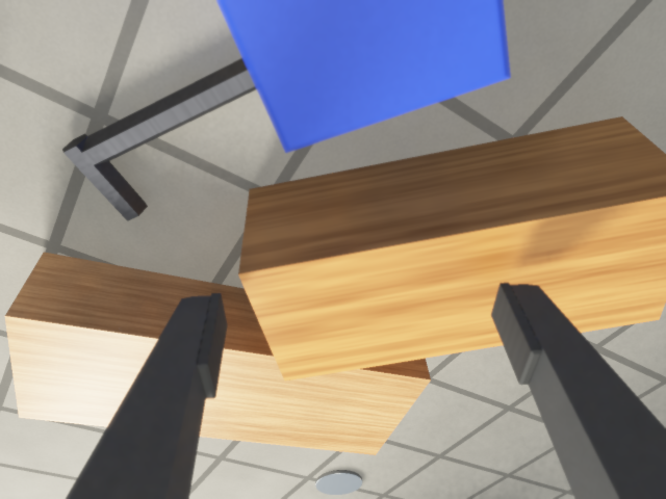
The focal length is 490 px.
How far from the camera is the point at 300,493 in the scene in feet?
0.874

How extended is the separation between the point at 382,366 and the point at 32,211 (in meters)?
0.114

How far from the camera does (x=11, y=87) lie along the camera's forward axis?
11.8 cm

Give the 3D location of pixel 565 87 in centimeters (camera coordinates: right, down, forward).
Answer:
(6.0, -4.2, 12.6)

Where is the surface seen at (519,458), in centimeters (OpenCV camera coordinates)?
(9.7, 10.9, 25.6)

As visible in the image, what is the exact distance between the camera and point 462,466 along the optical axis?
25.7 cm

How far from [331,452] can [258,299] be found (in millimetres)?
151

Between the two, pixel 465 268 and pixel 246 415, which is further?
pixel 246 415

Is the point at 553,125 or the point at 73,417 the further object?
the point at 73,417

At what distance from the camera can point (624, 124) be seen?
12.9 centimetres

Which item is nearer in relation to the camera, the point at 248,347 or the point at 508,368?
the point at 248,347

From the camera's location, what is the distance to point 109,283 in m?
0.149

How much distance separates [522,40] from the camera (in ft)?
0.386

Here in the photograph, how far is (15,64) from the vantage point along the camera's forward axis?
0.376ft

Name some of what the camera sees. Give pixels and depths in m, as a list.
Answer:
- coin (338, 482): 0.257 m
- hex key (150, 127): 0.119 m
- block (454, 244): 0.111 m

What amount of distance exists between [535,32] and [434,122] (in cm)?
3.1

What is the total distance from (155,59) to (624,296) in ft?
0.426

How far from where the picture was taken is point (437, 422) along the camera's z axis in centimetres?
22.8
